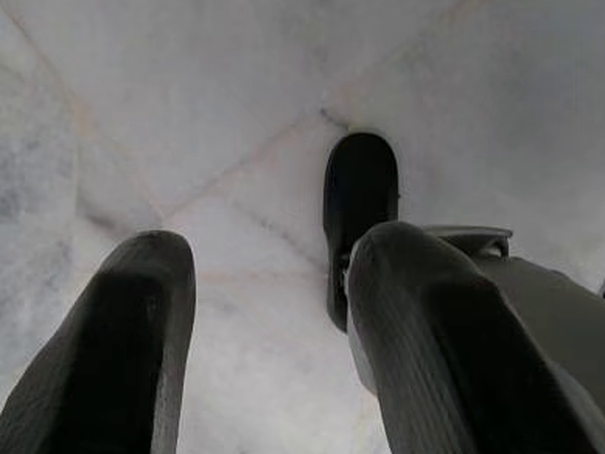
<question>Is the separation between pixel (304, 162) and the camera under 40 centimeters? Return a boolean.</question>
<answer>False</answer>
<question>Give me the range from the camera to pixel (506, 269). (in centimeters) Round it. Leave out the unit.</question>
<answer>26</answer>
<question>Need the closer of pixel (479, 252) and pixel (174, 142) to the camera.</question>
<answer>pixel (479, 252)</answer>
